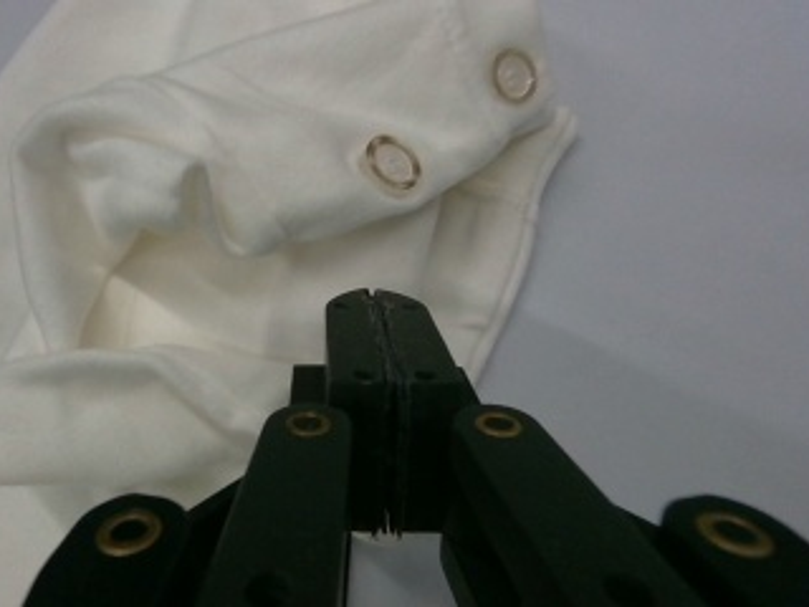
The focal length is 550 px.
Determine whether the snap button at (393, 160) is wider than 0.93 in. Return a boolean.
False
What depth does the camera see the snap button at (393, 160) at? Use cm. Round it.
The depth is 12 cm.
